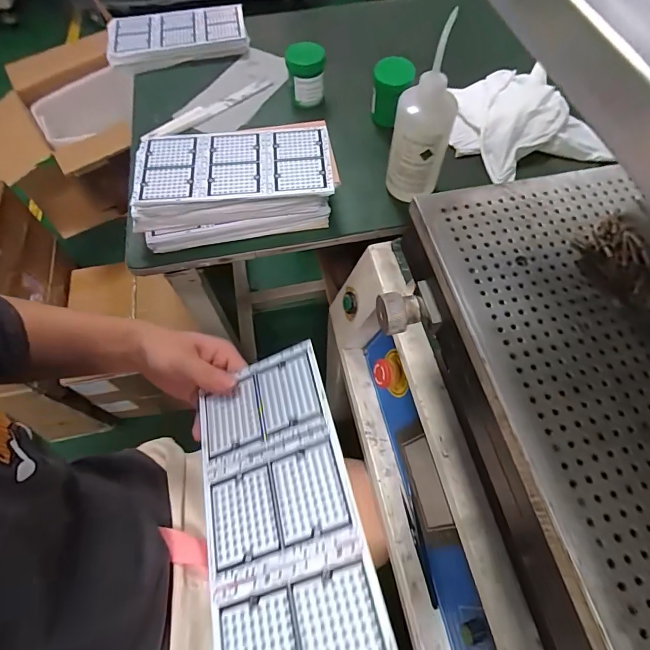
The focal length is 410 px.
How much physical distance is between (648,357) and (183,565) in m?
0.47

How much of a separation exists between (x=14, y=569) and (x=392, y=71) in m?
0.69

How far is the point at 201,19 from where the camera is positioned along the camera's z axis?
77.8 cm

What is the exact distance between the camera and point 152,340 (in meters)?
0.40

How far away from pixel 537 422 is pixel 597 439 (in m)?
0.04

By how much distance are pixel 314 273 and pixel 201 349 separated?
2.782 feet

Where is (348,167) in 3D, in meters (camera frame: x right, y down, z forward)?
(0.037, -0.250, 0.634)

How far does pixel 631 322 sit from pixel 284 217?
15.92 inches

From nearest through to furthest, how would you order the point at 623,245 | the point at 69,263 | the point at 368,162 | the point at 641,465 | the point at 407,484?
the point at 641,465, the point at 623,245, the point at 407,484, the point at 368,162, the point at 69,263

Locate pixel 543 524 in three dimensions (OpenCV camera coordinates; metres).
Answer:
(0.124, 0.113, 0.230)

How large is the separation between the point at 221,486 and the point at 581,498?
0.24 meters

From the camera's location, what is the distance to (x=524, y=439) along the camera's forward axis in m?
0.24

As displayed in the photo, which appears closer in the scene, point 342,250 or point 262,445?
point 262,445

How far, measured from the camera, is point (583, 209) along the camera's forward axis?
0.33 meters

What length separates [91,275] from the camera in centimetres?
104.3

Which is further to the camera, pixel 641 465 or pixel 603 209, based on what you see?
pixel 603 209

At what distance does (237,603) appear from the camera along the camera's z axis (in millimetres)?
274

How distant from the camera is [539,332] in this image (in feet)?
0.90

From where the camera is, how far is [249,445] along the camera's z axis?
33.0 cm

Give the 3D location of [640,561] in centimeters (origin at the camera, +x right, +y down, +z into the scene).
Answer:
(16.5, 12.4, 21.4)

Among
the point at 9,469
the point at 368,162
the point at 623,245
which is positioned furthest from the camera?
the point at 368,162

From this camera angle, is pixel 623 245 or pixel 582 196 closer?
pixel 623 245

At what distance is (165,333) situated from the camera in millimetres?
401
